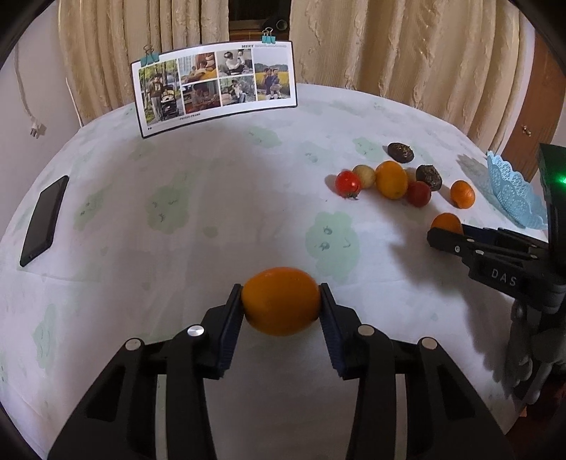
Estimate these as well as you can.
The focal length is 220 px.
Q: Tell me the distance from the viewpoint to the point at 332,403.
A: 0.100 metres
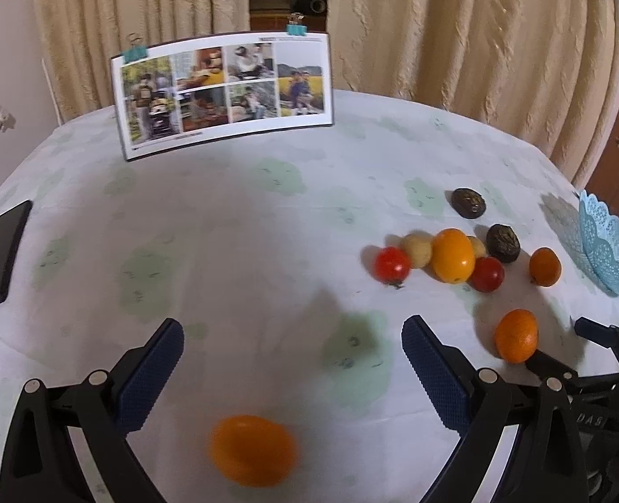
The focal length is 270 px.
Q: Tell me the distance from the viewpoint to the blurred orange fruit @ 254,450.
A: 0.095 metres
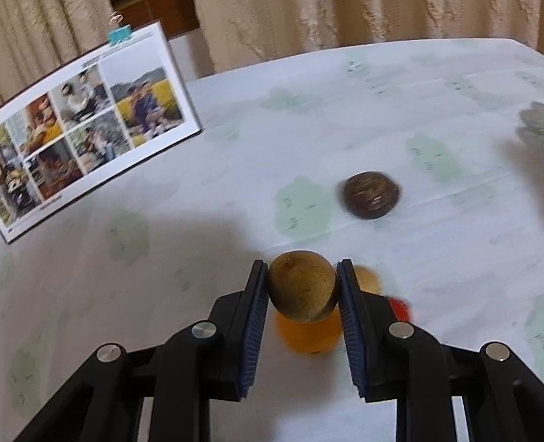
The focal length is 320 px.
Q: Tell me the distance from the viewpoint to the round orange fruit @ 308,336.
A: 0.151 metres
